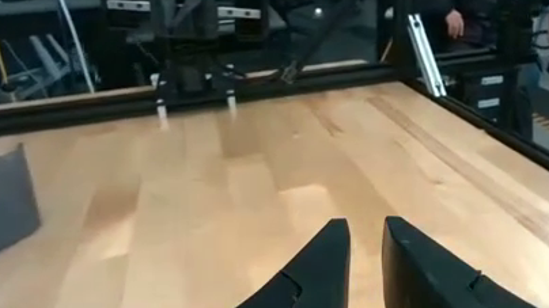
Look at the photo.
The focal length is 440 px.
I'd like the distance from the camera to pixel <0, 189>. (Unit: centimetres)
Pixel <0, 189> sits about 40.5 cm away.
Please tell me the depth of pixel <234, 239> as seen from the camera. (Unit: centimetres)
Approximately 39.2 cm.
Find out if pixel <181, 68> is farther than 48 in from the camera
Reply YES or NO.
NO
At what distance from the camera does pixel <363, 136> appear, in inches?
Roughly 22.2 in.
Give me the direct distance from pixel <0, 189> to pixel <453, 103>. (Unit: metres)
It's about 0.573 m.
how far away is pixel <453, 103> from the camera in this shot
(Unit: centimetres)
Close to 64.8 cm.
